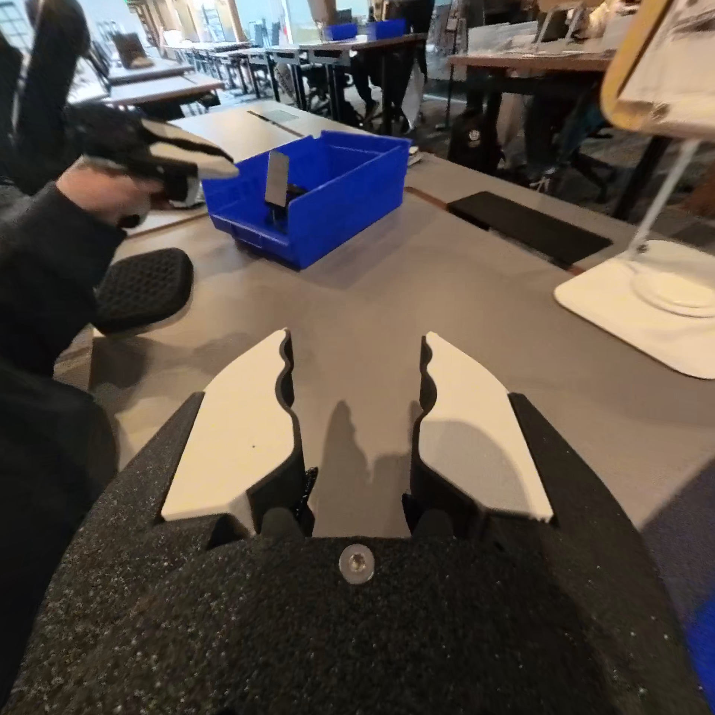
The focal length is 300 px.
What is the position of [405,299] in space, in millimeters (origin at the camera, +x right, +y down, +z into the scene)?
(63, -76, 389)

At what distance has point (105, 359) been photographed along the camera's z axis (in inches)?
14.27

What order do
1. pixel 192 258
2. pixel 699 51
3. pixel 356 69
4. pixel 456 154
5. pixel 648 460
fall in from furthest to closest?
pixel 356 69, pixel 456 154, pixel 192 258, pixel 699 51, pixel 648 460

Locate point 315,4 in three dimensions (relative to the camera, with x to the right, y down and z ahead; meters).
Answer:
(-0.367, -3.095, 2.629)

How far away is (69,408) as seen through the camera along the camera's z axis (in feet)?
0.932

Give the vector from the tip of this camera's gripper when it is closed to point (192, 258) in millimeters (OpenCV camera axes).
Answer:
(-281, -158, 367)

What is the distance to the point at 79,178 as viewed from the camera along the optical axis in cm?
28.9

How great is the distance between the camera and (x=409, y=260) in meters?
0.449

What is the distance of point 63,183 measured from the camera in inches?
11.33

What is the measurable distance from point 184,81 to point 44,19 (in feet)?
10.311

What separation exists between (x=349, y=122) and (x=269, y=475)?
15.746 feet

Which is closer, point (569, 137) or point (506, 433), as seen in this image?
point (506, 433)

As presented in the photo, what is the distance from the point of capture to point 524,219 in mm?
500

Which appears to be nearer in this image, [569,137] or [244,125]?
[244,125]

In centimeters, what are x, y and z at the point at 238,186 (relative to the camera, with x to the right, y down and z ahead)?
(-20.3, -29.3, 51.3)

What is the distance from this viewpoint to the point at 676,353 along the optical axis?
11.44 inches

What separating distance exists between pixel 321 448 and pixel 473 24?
3076mm

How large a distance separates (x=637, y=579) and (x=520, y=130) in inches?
120.50

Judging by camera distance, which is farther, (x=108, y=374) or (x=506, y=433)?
(x=108, y=374)

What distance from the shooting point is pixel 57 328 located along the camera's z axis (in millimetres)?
312

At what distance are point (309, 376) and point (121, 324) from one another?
27.3 centimetres

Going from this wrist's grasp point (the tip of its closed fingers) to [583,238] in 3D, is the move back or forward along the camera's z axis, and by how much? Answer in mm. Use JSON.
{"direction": "forward", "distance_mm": 303}

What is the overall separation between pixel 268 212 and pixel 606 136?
2358 millimetres

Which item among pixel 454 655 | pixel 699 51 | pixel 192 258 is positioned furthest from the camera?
pixel 192 258

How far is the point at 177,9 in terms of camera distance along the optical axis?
4.853 metres

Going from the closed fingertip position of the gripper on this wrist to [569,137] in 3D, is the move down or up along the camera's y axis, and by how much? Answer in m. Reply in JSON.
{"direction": "up", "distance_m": 1.238}

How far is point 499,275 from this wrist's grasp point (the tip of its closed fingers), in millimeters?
340
